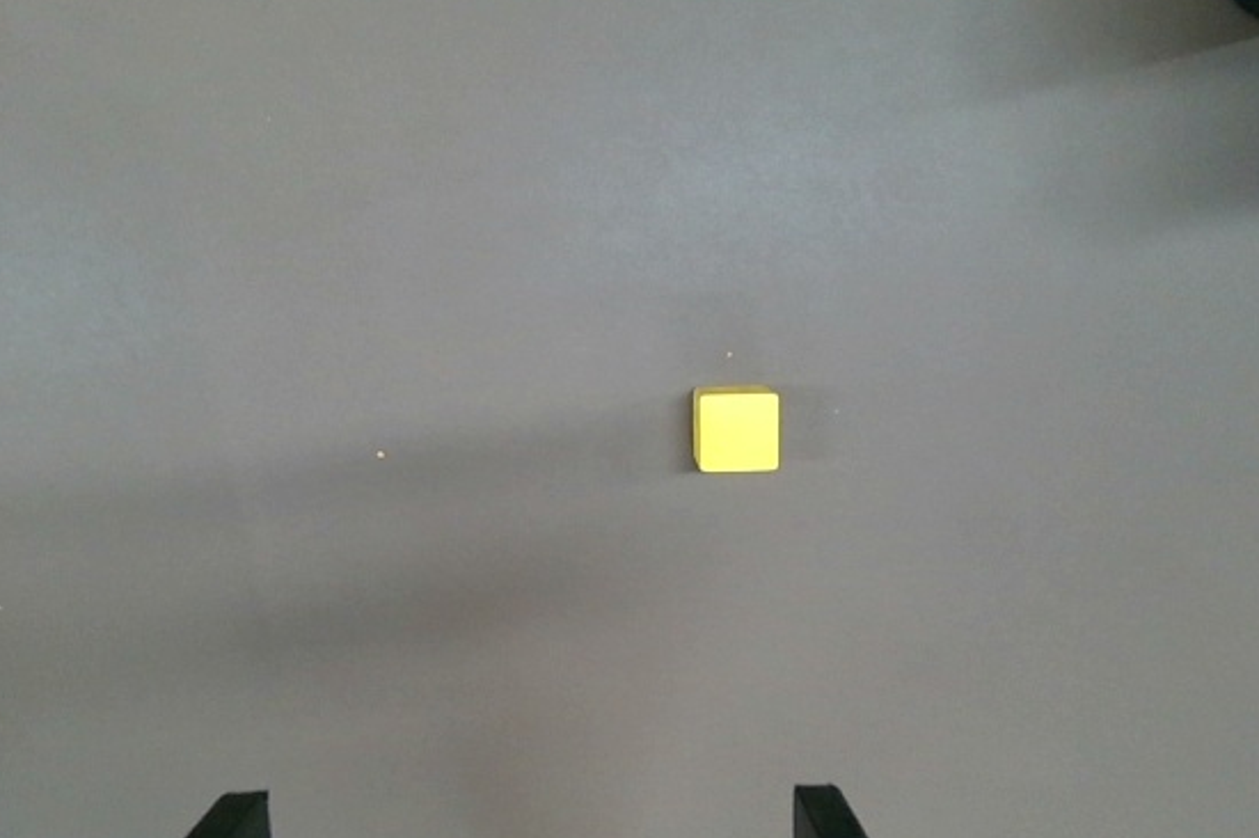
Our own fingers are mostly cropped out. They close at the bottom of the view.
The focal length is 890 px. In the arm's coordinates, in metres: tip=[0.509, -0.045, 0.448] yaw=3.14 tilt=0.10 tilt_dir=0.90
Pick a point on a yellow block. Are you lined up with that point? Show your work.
Yellow block: at (735, 420)
Where the gripper would land: (611, 440)
Gap right in the picture ≈ 0.079 m
Gap up in the picture ≈ 0.020 m
Picture right, in the arm's axes = (cos(yaw), sin(yaw)) = (cos(3.14), sin(3.14)) = (-1.000, 0.002)
Picture up, in the arm's axes = (-sin(yaw), cos(yaw)) = (-0.002, -1.000)
Move = gap right × picture right + gap up × picture up = 0.079 × (-1.000, 0.002) + 0.020 × (-0.002, -1.000) = (-0.079, -0.020) m
Target = tip + move = (0.509, -0.045) + (-0.079, -0.020) = (0.430, -0.065) m
Distance to move = √((-0.079)² + (-0.020)²) = 0.081 m
Lined up (within 0.02 m)? 0.081 ≥ 0.02, so no
